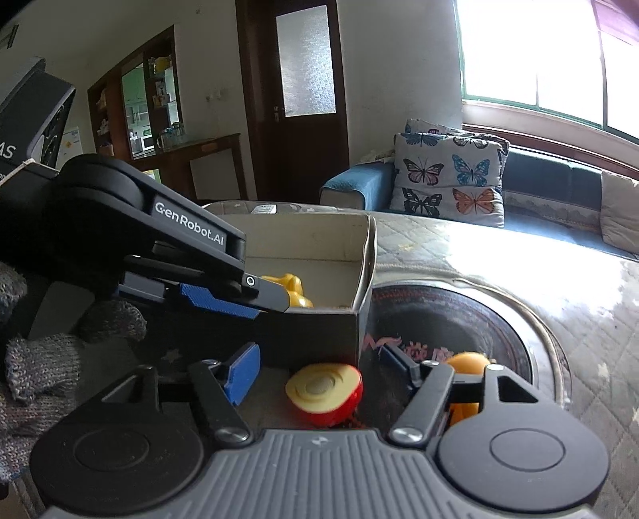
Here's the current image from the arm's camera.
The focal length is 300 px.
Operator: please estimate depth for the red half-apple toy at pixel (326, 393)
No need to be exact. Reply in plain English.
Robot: It's about 8 inches away.
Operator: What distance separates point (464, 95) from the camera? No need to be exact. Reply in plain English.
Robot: That's 74 inches.
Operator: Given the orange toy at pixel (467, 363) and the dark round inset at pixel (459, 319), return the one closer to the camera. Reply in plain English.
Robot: That would be the orange toy.
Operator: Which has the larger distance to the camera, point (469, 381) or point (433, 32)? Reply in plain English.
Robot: Point (433, 32) is deeper.
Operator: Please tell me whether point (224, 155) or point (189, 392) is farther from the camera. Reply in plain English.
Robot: That would be point (224, 155).
